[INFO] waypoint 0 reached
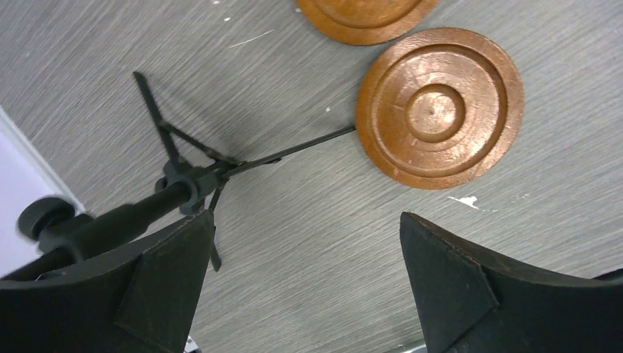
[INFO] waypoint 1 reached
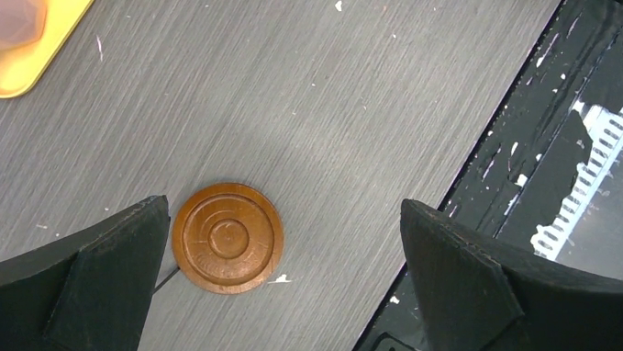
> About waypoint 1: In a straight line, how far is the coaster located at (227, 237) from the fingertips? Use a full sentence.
The straight-line distance between the gripper tips and the coaster located at (227, 237) is 25.7 cm.
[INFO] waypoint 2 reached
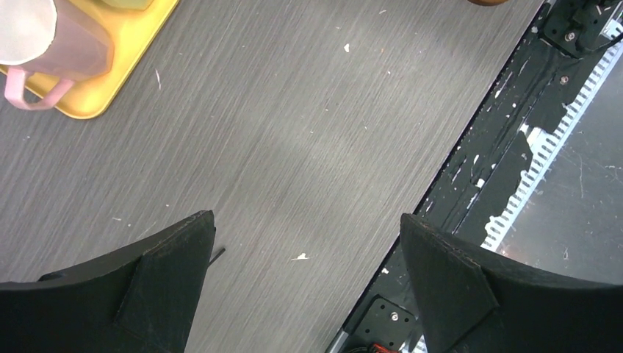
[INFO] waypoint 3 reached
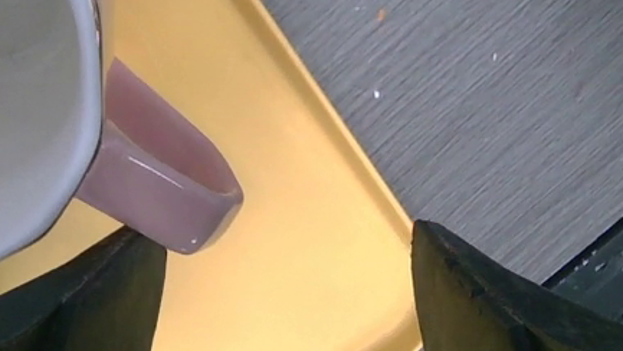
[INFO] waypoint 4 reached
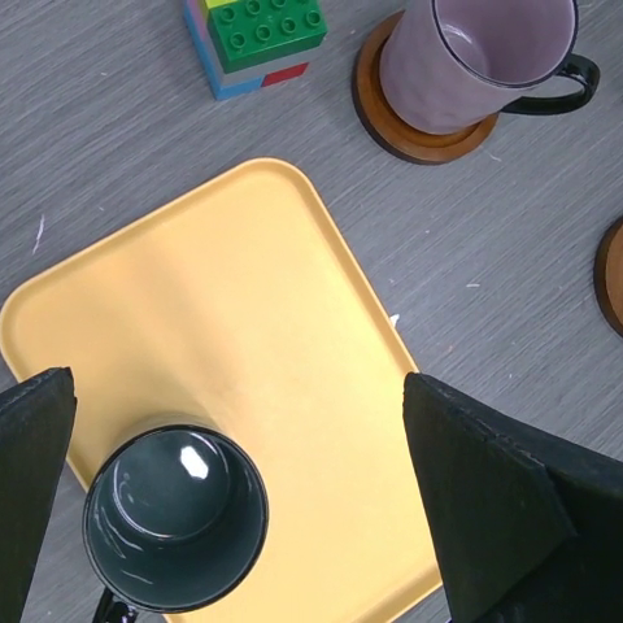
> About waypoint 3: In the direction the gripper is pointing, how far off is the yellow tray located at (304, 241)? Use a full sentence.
The yellow tray located at (304, 241) lies ahead of the gripper tips, along the gripper axis, by 5.2 cm.
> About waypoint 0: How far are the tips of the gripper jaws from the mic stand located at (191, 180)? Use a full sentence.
The mic stand located at (191, 180) sits 9.7 cm from the gripper's fingertips.
